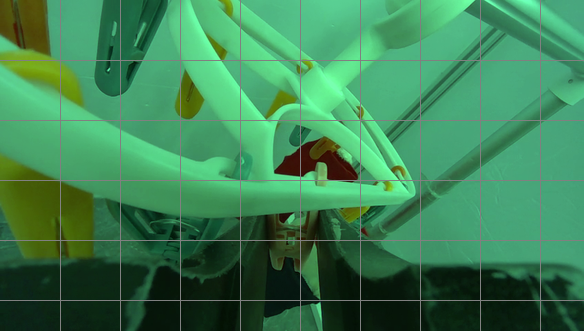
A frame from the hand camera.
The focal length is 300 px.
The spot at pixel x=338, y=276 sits 6.7 cm from the camera.
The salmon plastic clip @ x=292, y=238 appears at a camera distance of 12.8 cm.
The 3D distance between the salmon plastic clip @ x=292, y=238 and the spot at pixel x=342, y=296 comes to 6.8 cm.
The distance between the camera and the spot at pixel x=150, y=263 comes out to 3.4 cm.
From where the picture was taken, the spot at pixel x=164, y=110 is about 46.8 cm away.
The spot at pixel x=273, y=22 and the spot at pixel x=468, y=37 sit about 42.3 cm from each other.
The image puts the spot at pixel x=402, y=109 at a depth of 73.1 cm.
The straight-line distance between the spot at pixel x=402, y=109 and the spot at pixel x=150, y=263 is 76.5 cm.
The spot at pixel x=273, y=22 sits 42.1 cm from the camera.
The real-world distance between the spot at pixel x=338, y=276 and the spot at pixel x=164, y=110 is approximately 47.1 cm.
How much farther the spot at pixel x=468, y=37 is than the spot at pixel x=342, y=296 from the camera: 53.4 cm.
